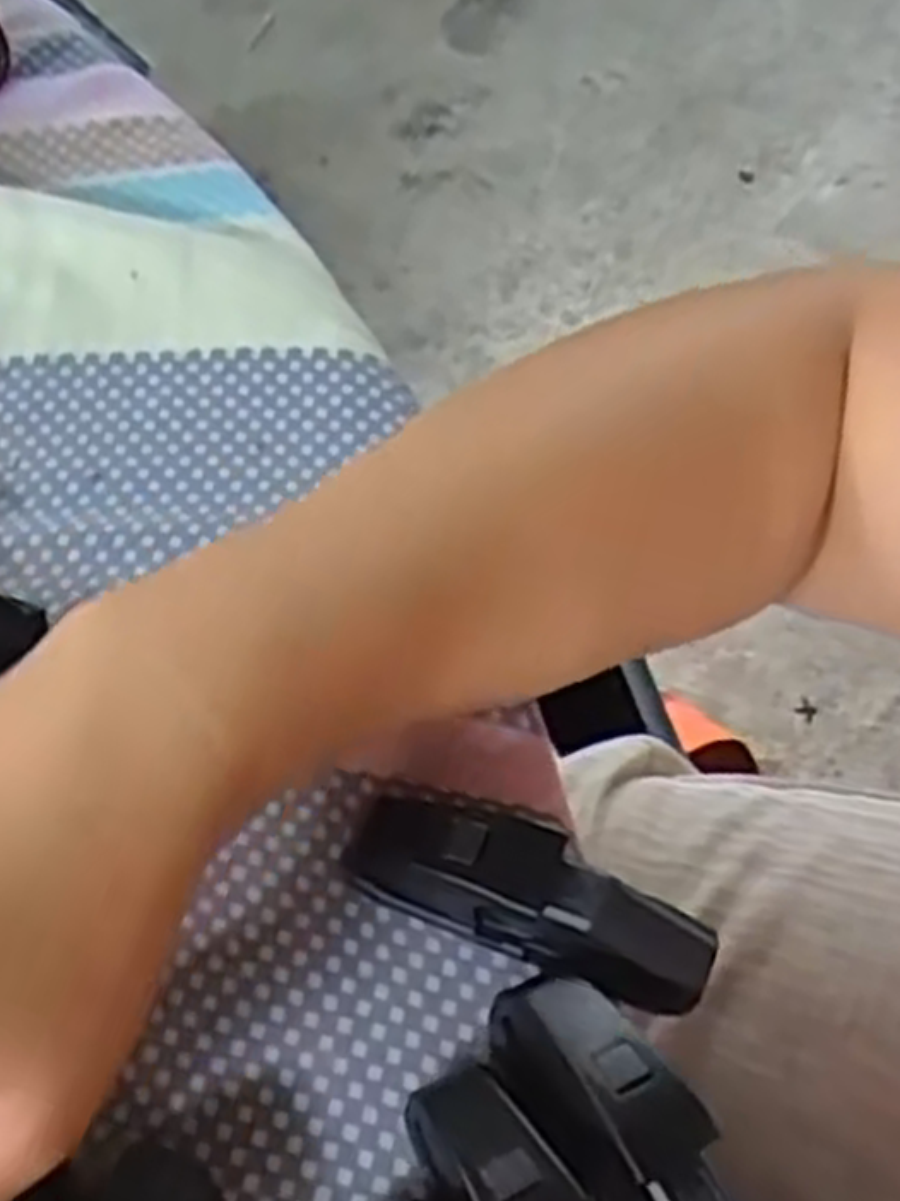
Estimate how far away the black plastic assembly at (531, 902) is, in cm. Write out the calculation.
Edges: (359, 818), (710, 970)
Real size ≈ 7.4 cm
Size in pixels = √((710 - 359)² + (970 - 818)²) = 382 px
Focal length ≈ 1350 px
Distance = focal length · real size / size in pixels = 1350 · 7.4 / 382 = 26.2 cm
